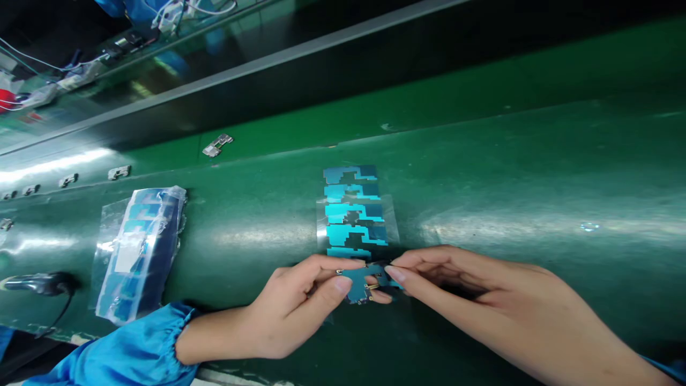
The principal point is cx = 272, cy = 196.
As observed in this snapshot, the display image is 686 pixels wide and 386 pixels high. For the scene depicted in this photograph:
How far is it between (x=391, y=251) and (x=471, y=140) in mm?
205

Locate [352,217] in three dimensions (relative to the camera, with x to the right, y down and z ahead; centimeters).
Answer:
(10.2, 3.6, 21.6)

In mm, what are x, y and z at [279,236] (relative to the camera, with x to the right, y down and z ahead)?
(10, 75, 236)

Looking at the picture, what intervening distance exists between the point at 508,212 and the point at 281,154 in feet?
0.908

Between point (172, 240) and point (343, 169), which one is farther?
point (172, 240)

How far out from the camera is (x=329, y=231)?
22.0cm

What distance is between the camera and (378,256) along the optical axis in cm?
19.6

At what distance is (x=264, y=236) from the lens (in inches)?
9.57

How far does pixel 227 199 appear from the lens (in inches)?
11.26

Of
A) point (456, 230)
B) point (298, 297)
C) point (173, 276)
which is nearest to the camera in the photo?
point (298, 297)

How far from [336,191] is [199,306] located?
28.7cm

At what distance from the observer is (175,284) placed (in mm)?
262

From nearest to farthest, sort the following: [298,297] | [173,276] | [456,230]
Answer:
1. [298,297]
2. [456,230]
3. [173,276]

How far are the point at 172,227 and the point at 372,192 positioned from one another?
314mm

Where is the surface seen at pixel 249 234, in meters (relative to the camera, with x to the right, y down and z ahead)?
(-0.033, 0.075, 0.252)

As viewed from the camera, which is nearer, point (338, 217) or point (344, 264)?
point (344, 264)

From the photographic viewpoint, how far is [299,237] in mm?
228

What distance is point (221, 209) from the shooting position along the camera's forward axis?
0.283 metres

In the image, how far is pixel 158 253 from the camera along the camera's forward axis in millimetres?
259

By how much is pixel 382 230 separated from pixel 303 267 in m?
0.117

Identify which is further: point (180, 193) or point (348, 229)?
point (180, 193)

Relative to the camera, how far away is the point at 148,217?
10.90 inches

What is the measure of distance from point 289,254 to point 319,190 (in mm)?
122
